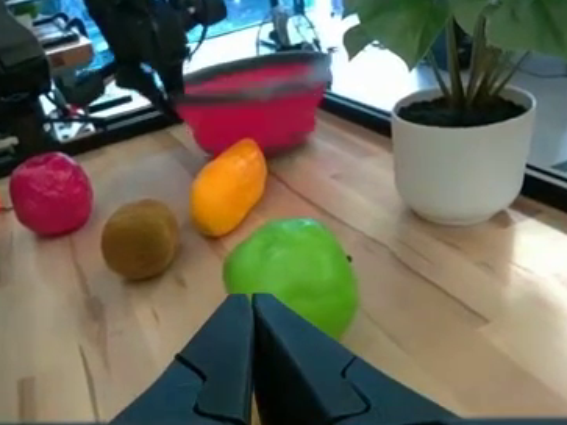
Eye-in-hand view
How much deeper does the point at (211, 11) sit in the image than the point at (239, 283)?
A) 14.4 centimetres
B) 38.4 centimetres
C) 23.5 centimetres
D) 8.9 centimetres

C)

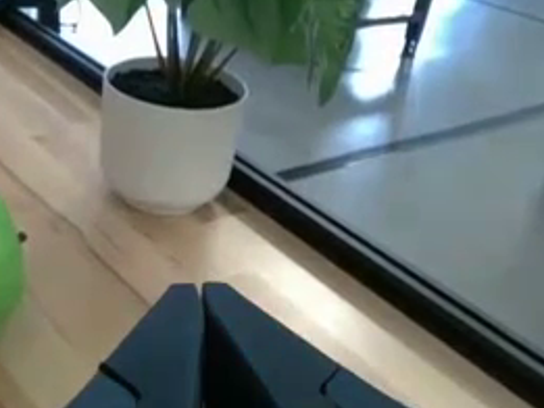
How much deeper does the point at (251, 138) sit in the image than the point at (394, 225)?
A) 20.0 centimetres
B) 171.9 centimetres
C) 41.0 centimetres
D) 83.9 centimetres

C)

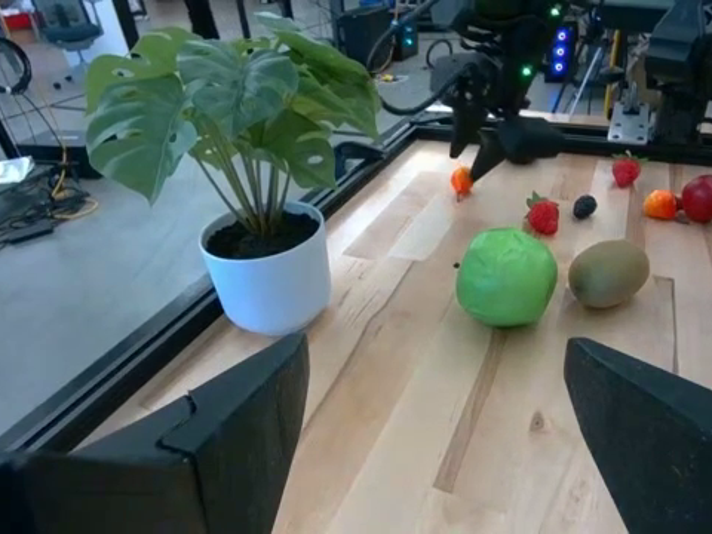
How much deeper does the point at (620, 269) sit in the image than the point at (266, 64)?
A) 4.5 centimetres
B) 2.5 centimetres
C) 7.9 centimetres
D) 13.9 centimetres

C)

